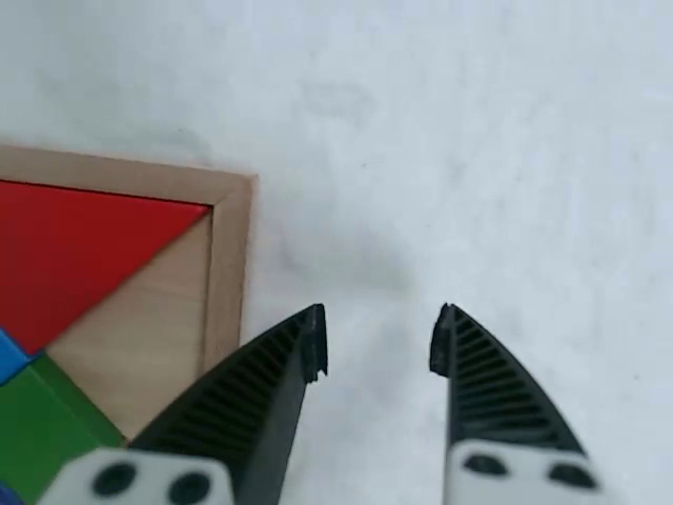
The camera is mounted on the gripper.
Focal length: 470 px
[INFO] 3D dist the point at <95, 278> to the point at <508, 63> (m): 0.129
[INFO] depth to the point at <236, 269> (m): 0.135
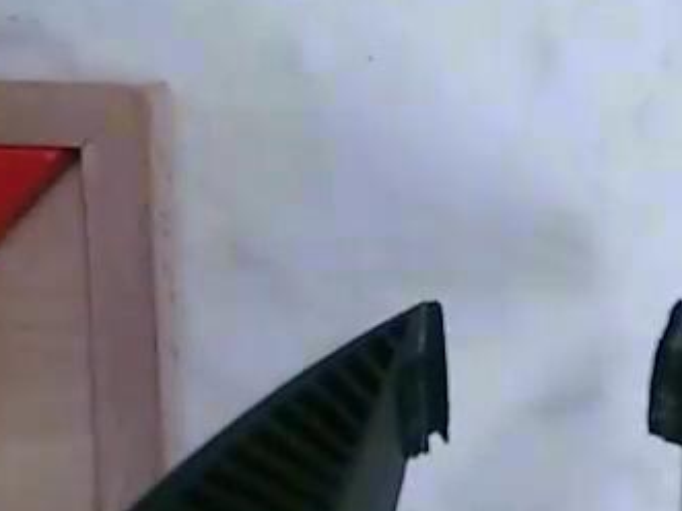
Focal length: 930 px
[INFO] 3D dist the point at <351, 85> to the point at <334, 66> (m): 0.004
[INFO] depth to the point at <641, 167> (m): 0.133
